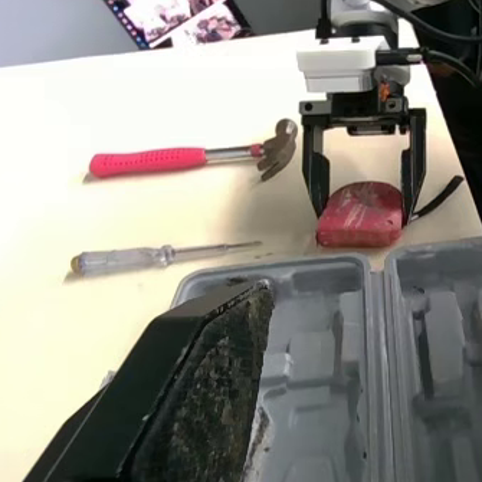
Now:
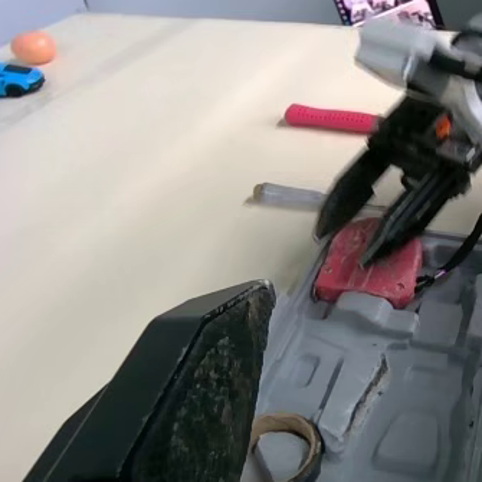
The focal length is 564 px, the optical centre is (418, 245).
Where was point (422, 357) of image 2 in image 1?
[302, 397]
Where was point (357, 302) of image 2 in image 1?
hidden
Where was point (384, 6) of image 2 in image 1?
[180, 19]
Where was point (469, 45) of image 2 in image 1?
moved
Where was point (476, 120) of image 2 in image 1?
moved
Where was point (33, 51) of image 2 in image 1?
out of view
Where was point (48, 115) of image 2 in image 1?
out of view
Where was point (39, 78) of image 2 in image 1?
out of view
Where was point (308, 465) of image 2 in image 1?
out of view
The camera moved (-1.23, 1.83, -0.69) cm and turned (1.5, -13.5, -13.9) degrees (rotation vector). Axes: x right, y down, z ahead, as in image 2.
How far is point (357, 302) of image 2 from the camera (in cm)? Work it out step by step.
In image 1: hidden, so can't triangulate
Depth ≈ 32.7 cm
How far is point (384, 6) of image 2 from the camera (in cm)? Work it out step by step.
In image 1: (180, 19)
Lens distortion: too large to triangulate
Depth ≈ 106.1 cm
